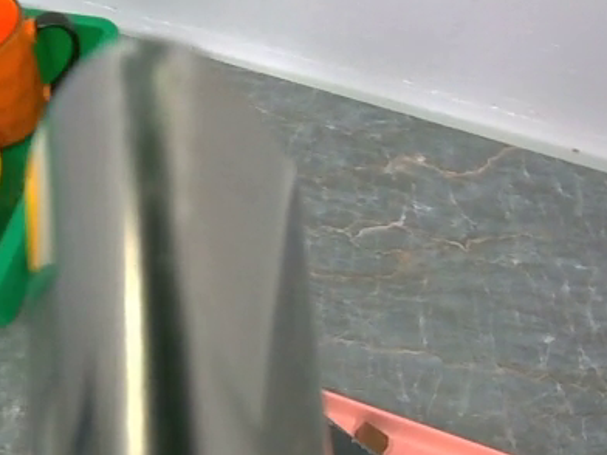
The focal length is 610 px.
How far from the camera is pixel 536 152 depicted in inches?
19.62

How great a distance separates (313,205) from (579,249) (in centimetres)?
18.7

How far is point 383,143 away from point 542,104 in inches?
5.07

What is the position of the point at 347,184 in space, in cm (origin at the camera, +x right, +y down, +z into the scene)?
(3.1, -3.1, 45.7)

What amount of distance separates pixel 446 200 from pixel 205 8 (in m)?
0.26

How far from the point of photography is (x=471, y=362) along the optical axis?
0.38 metres

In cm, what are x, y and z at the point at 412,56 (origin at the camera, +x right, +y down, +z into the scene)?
(8.5, -13.4, 50.5)

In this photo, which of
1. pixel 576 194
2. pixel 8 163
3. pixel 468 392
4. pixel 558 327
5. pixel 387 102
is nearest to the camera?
pixel 468 392

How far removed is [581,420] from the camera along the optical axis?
14.45 inches

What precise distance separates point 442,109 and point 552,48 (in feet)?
0.29

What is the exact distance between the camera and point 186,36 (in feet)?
1.78

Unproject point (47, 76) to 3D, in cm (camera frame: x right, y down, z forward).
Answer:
(-19.5, -11.5, 45.3)

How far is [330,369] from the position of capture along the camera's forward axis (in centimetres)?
36.8

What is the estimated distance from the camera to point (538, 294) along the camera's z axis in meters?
0.42

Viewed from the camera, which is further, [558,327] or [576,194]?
[576,194]

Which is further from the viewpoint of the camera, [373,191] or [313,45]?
[313,45]

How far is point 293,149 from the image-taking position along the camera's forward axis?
0.47 metres

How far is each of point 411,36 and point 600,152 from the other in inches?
6.87

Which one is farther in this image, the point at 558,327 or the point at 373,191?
the point at 373,191

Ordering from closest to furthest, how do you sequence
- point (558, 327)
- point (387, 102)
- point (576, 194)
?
point (558, 327) → point (576, 194) → point (387, 102)

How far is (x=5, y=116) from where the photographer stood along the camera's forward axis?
416mm

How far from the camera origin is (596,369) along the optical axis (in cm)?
38.9

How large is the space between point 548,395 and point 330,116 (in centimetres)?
25.9
